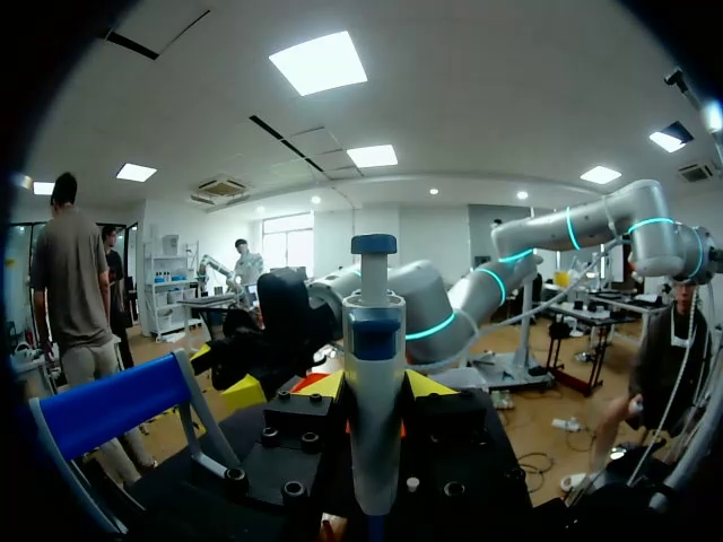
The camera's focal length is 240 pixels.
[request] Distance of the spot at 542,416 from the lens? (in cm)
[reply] 130.4 cm.
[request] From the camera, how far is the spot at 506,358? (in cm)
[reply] 223.6 cm.
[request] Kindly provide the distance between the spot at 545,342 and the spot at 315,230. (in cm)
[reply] 521.8 cm.
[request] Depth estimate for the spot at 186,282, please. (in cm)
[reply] 359.5 cm.
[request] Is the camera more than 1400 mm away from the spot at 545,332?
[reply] Yes.
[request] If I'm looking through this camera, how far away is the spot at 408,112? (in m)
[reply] 1.893 m.
